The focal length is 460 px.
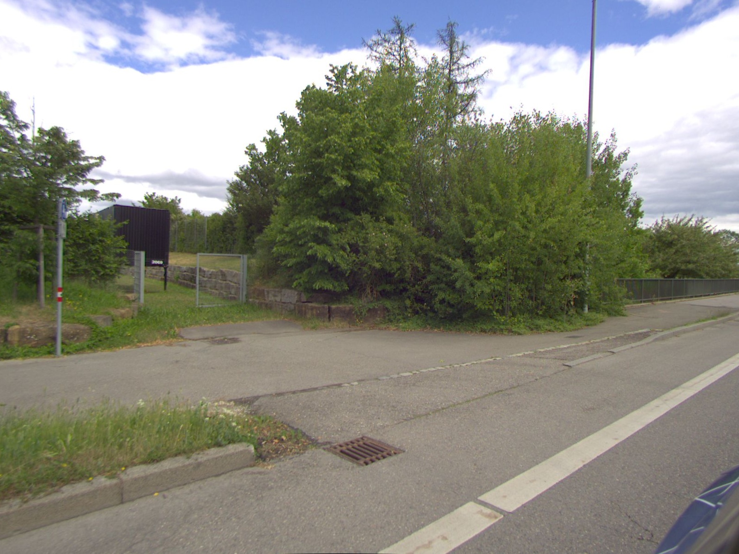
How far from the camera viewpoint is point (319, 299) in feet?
46.6

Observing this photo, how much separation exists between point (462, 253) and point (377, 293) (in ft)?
9.59

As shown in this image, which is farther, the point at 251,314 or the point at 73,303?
the point at 251,314

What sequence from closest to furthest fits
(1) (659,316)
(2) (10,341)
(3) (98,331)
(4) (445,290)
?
(2) (10,341) < (3) (98,331) < (4) (445,290) < (1) (659,316)

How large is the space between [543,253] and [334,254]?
5.88 m

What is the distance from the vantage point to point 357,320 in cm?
1384

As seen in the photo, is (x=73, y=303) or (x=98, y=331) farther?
(x=73, y=303)

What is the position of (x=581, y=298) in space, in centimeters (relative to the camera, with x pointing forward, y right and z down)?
(1469, 656, 66)

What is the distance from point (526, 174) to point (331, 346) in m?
7.24

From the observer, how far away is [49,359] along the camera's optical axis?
7.99 meters

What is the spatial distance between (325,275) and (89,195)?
6.58m

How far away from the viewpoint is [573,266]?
1418cm

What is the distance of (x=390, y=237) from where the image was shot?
13.8 metres

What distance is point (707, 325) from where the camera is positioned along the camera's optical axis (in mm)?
14048

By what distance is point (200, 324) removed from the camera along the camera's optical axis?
40.2ft

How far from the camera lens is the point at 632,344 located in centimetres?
980

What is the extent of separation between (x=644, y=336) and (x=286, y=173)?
10.7m

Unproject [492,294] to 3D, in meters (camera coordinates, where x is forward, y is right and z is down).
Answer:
(14.59, 3.81, 0.54)

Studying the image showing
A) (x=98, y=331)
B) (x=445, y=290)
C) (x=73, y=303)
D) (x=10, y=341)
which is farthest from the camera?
(x=445, y=290)

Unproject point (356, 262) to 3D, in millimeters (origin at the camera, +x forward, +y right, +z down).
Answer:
(14559, -414, -446)

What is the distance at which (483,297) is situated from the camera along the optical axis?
42.2 feet

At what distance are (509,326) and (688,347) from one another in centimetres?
403

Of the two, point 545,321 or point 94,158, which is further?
point 545,321
